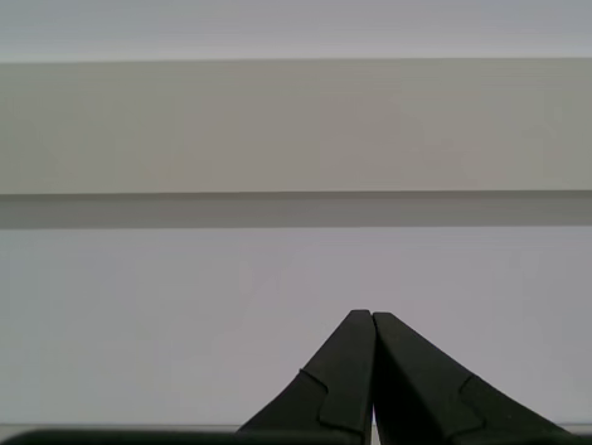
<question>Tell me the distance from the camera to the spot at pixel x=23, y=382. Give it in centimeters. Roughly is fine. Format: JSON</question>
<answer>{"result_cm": 56}</answer>
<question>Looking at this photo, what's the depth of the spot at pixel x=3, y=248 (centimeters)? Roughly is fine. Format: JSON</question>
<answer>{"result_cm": 52}</answer>
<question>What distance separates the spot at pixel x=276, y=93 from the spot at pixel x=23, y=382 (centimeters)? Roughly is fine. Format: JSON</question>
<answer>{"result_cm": 43}</answer>
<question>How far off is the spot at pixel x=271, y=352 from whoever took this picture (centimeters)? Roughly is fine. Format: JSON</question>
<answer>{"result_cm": 52}</answer>
